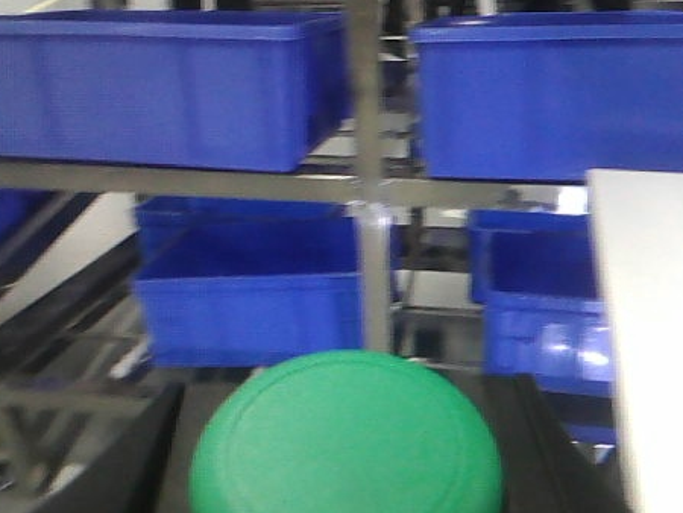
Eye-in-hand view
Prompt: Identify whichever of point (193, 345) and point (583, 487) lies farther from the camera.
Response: point (193, 345)

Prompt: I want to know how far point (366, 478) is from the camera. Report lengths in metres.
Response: 0.086 m

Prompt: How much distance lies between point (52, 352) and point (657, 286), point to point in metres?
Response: 1.154 m

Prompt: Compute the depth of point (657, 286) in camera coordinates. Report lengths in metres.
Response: 0.586 m

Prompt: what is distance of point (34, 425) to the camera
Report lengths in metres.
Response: 1.354 m

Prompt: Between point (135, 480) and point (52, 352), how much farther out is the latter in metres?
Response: 1.325 m

